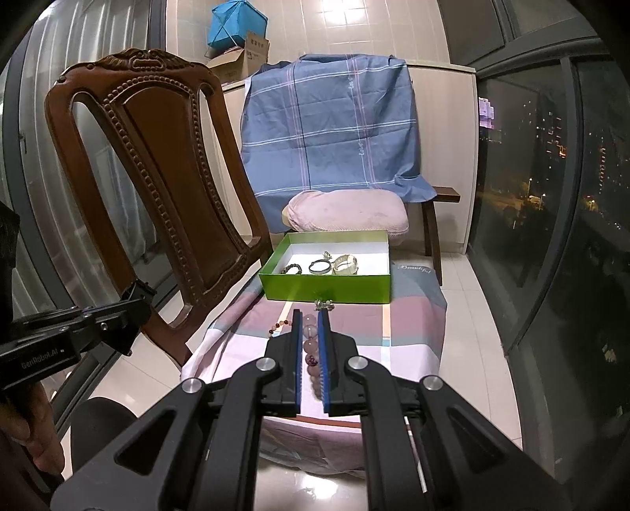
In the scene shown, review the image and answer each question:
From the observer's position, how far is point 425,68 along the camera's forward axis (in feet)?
2.785

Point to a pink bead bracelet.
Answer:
(310,348)

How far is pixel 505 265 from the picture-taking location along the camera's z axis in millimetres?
836

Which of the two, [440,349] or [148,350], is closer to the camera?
[440,349]

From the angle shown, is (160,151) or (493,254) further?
(493,254)

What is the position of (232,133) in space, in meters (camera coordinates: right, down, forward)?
(-0.194, -0.297, 0.515)

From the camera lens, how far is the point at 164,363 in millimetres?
847

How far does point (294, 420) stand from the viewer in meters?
0.290

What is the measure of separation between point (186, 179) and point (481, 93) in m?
1.379

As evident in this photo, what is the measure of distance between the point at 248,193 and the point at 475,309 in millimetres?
1079

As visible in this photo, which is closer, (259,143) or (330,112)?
(330,112)

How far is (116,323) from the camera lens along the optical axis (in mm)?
112

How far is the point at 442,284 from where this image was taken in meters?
1.125

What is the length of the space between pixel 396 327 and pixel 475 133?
117.8 cm

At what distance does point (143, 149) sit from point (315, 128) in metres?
1.003

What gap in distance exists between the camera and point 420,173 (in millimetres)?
1150

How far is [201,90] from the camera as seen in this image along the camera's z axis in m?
0.429

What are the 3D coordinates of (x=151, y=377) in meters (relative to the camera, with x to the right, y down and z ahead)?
(-0.690, 0.526, 0.777)
